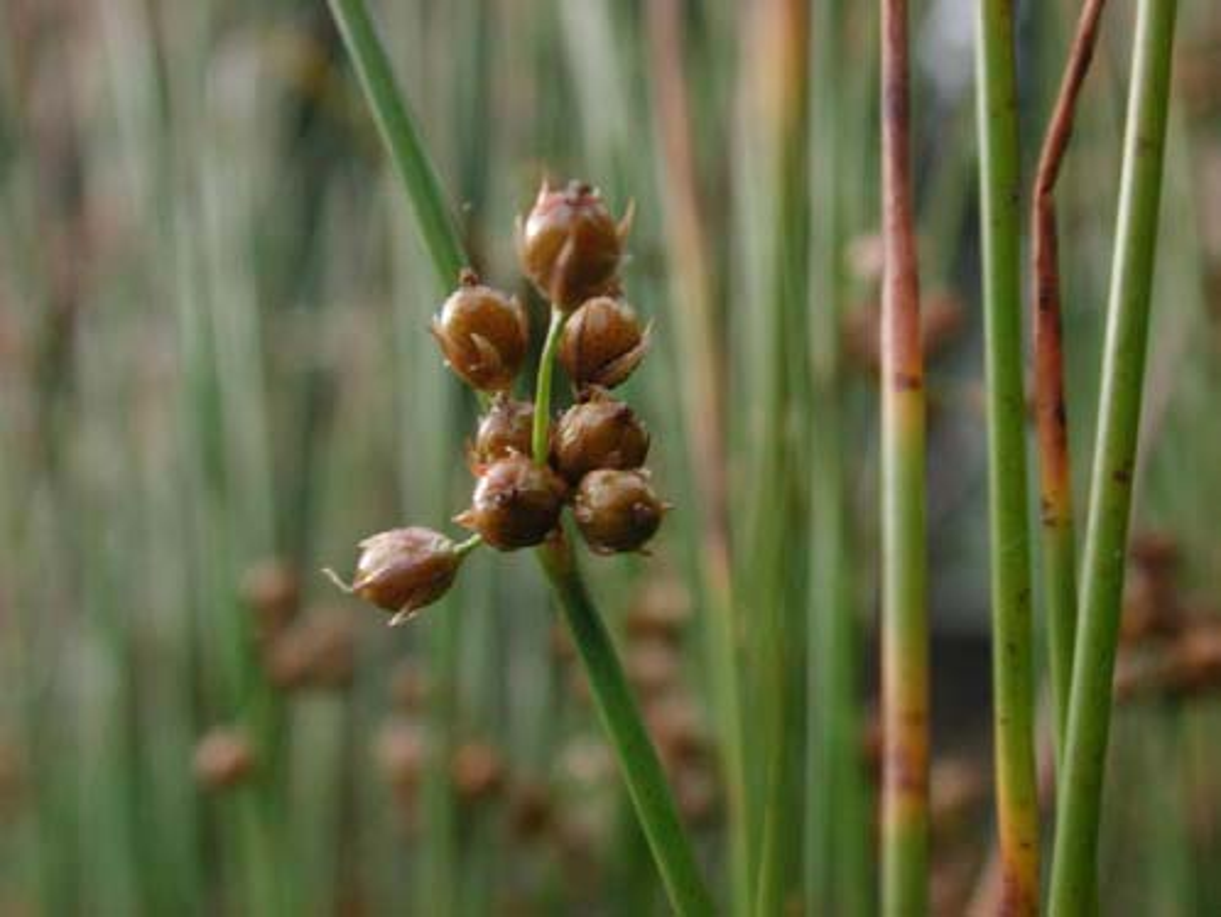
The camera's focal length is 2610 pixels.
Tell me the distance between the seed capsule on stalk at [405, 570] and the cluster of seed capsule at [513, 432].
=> 6 millimeters
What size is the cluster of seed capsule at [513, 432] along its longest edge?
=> 14 millimeters
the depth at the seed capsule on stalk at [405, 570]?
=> 81 millimeters
